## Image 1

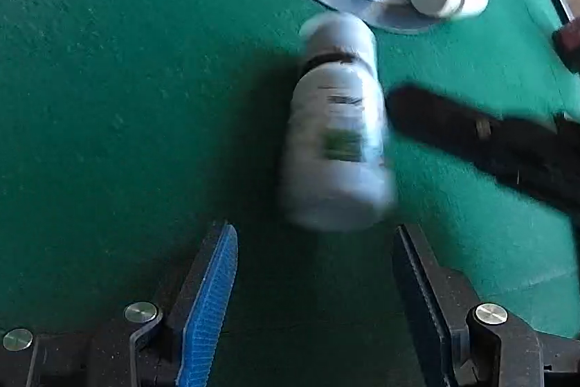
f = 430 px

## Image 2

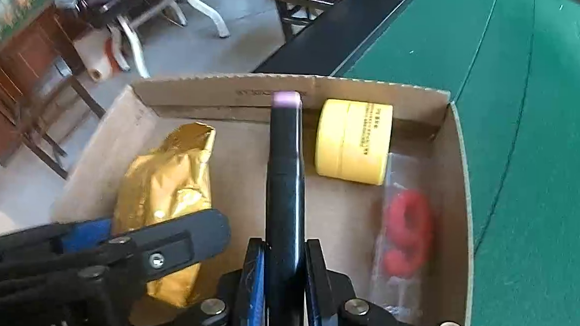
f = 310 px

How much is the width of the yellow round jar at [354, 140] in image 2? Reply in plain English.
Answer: roughly 3.4 cm
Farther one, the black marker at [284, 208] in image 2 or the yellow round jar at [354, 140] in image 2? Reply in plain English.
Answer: The yellow round jar is more distant.
